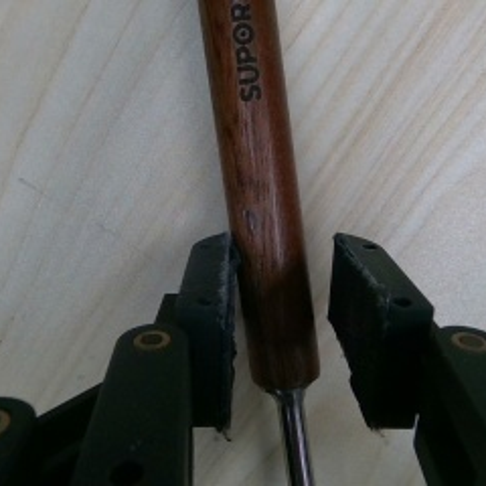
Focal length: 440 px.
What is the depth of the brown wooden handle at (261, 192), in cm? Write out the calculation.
Real span ≈ 1.5 cm
Opposite edges: (224, 198), (297, 188)
Span in pixels = √((297 - 224)² + (198 - 188)²) = 74 px
Depth = focal length · real span / span in pixels = 440 · 1.5 / 74 = 8.9 cm
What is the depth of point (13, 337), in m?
0.126
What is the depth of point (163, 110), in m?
0.116
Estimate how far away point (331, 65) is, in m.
0.112
